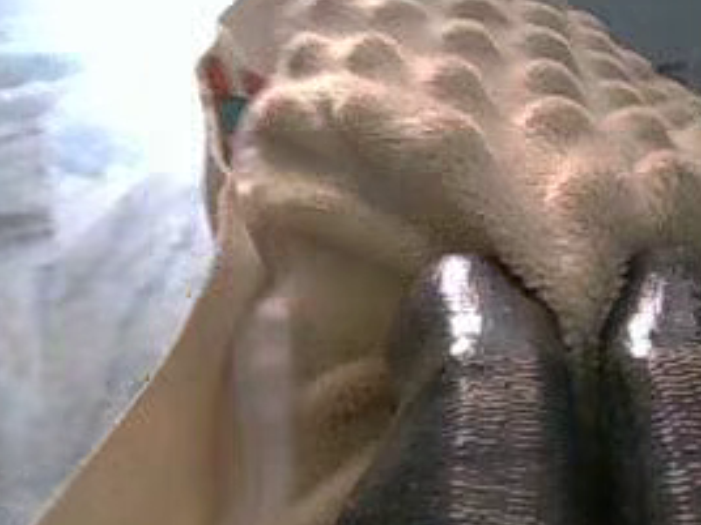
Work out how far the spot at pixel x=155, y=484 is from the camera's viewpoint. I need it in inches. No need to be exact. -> About 5 inches
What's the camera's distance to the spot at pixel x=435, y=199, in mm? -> About 106 millimetres
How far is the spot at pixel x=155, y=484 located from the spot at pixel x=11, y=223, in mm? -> About 1265 millimetres
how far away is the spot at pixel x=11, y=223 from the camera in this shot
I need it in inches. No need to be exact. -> About 53 inches
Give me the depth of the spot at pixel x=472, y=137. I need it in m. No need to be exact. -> About 0.11 metres
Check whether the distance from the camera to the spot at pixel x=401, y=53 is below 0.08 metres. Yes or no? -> No
